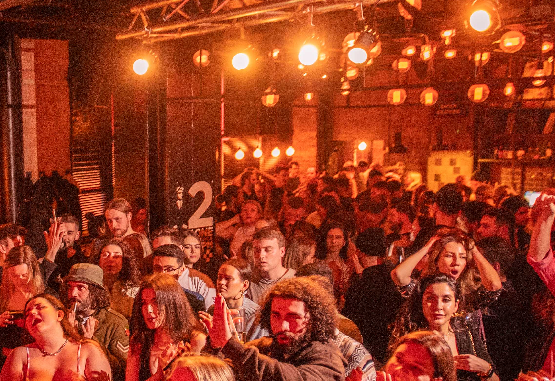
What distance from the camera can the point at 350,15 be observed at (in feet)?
43.2

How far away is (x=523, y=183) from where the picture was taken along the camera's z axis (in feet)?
50.0

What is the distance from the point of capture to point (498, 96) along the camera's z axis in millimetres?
15174

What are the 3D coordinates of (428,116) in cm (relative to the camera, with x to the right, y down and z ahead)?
(327, -159, 1651)

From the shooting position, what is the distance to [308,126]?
55.4ft

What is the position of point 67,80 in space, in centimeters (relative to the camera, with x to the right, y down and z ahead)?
(-283, -148, 925)

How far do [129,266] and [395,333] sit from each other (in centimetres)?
202

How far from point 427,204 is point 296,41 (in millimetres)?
3092

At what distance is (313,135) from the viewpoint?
1691 cm

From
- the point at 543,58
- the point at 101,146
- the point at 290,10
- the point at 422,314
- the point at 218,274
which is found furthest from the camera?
the point at 543,58

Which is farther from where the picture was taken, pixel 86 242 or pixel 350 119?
pixel 350 119

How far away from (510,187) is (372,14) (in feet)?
27.7

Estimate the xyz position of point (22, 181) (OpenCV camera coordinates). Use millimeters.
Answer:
(-3215, -117, 8505)

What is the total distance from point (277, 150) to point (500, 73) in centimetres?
475

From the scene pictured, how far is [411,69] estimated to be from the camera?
1545cm

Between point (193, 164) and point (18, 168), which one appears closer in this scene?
point (18, 168)

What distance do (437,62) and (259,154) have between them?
14.8 ft

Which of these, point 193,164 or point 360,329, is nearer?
point 360,329

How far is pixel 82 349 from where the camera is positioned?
3.13m

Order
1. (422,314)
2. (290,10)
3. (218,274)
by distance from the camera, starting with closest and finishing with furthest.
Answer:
1. (422,314)
2. (218,274)
3. (290,10)

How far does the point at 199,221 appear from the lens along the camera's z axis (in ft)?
35.7

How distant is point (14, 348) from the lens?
3.37 metres

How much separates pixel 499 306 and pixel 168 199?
21.7 feet
